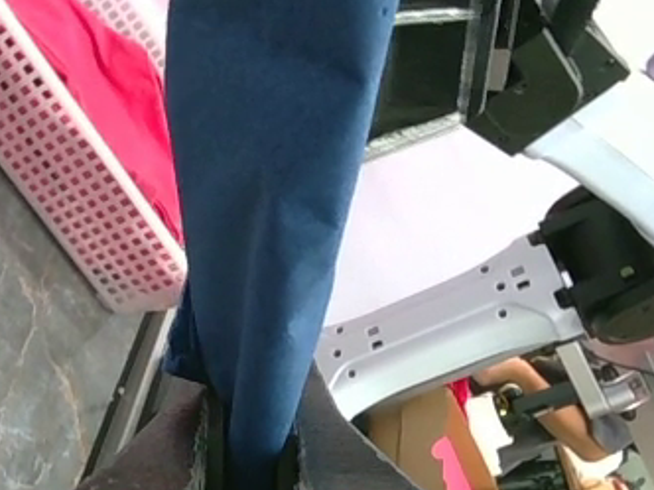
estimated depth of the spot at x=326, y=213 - 0.099 meters
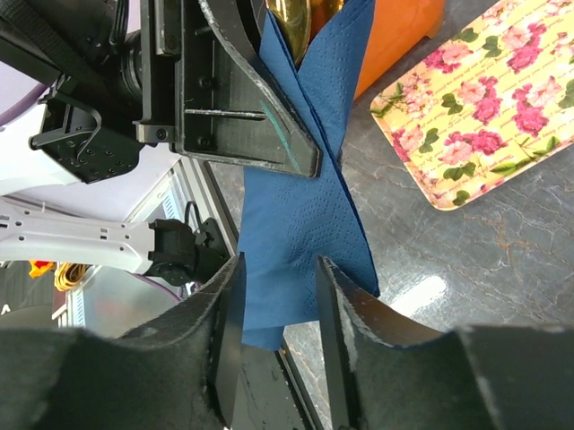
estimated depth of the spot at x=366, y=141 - 0.519 meters
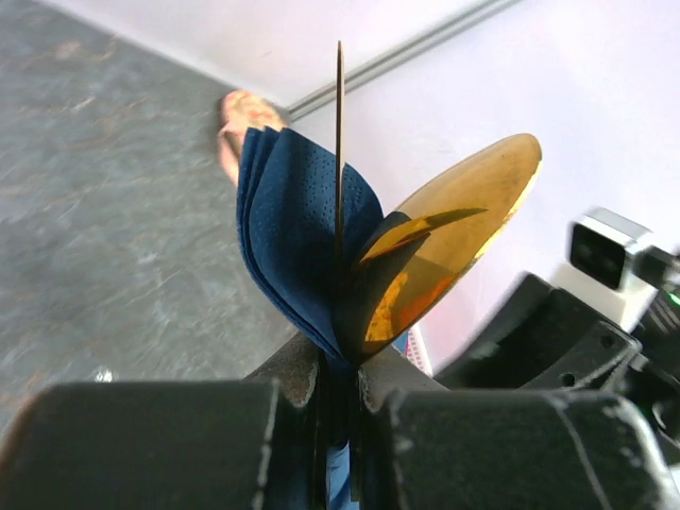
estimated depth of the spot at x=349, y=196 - 0.116 meters
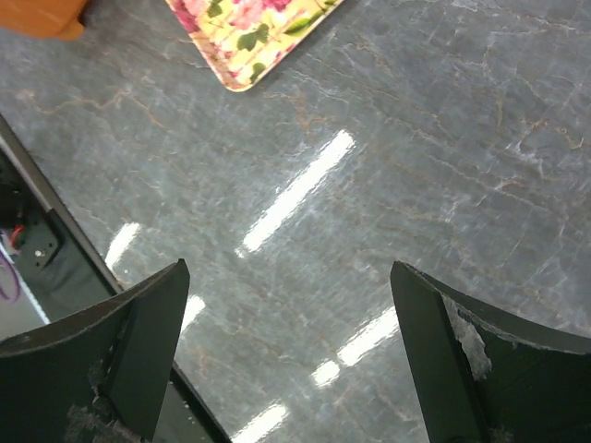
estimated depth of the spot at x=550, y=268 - 0.273 meters
